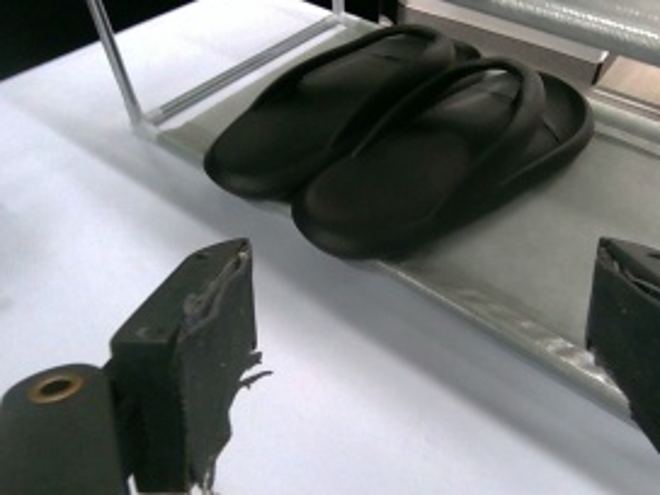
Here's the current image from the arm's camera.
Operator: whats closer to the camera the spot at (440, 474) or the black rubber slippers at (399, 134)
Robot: spot at (440, 474)
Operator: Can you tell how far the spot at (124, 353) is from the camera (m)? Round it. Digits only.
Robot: 0.07
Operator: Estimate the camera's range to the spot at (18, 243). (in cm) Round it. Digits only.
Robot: 38
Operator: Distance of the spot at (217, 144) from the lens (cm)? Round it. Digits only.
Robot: 39
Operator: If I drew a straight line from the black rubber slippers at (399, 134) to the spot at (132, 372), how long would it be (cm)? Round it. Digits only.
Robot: 34
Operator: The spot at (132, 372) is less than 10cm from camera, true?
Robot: yes
